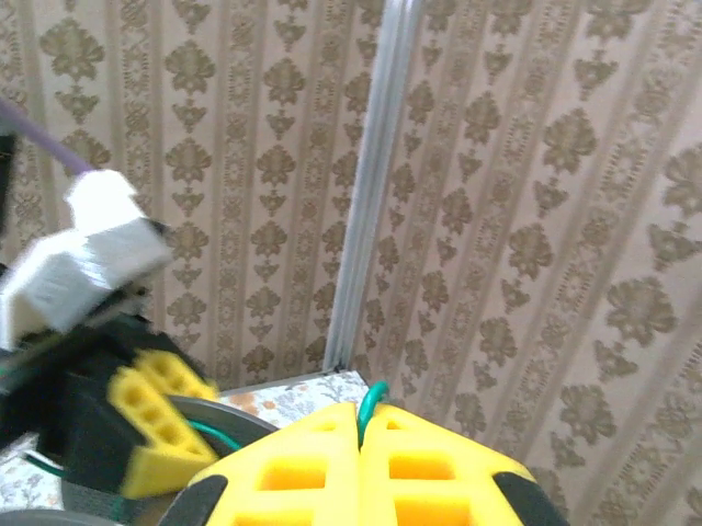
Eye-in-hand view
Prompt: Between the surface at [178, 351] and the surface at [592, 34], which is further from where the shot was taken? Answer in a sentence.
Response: The surface at [592, 34] sits farther back.

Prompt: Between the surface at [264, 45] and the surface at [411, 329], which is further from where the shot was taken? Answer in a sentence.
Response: The surface at [411, 329] sits farther back.

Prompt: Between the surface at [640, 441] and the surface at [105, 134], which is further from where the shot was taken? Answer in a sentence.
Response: The surface at [105, 134] sits farther back.

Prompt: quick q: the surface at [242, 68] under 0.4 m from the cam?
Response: No

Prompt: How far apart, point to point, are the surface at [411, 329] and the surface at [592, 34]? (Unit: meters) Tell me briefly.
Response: About 0.497 m apart.

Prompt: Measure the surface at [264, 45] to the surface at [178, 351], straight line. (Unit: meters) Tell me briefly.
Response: Somewhere around 0.555 m.

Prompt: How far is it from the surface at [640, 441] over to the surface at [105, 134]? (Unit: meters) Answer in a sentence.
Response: I get 0.750 m.

